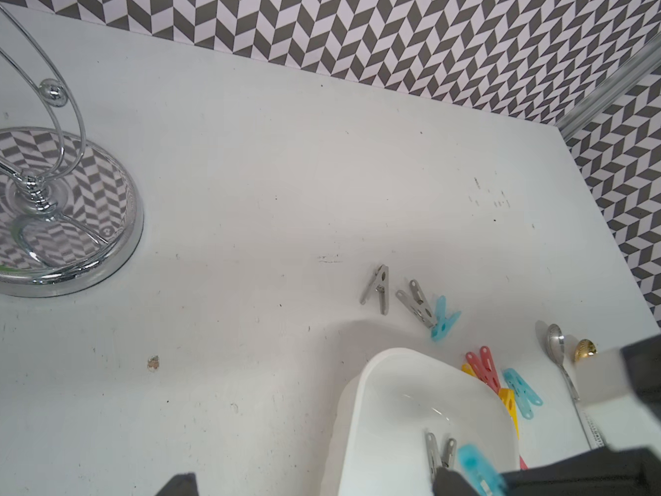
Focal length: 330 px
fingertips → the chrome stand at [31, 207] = 31.3 cm
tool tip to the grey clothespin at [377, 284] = 31.3 cm
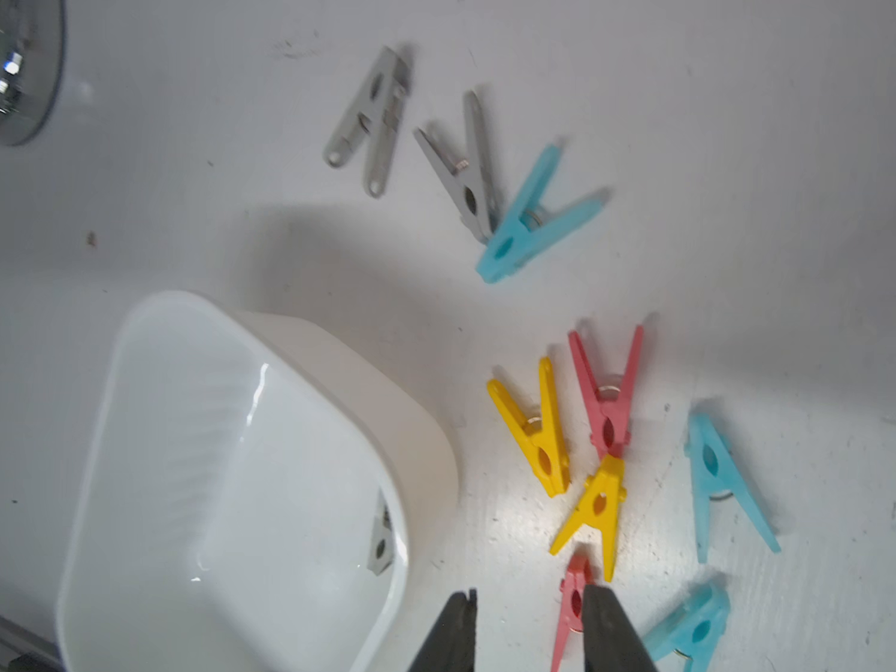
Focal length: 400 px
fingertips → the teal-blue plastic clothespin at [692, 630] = 11.4 cm
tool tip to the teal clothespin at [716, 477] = 10.4 cm
